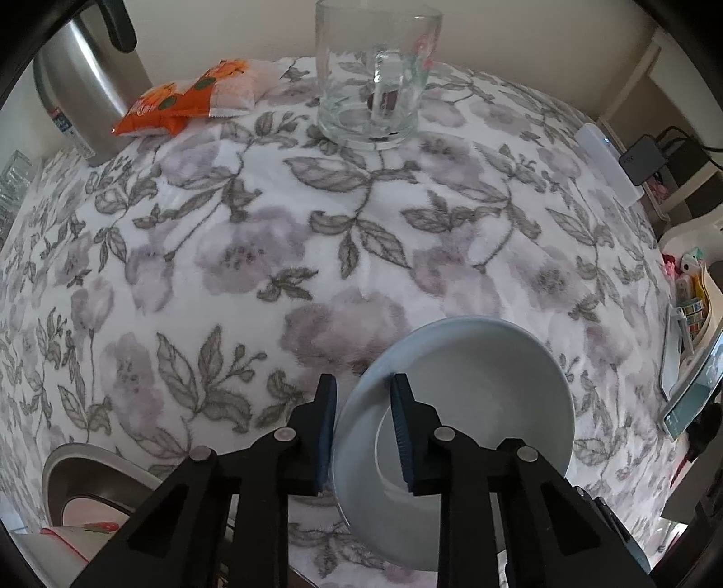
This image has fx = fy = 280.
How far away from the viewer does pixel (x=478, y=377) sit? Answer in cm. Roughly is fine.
The camera is 12 cm from pixel (x=478, y=377).
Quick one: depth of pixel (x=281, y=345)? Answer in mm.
I'd estimate 150 mm.
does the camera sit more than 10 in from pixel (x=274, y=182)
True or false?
false
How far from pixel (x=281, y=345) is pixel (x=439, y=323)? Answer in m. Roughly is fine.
Approximately 0.09 m.
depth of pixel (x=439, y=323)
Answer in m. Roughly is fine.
Around 0.11 m.
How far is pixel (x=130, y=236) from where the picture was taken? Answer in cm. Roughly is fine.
I'd estimate 16 cm.
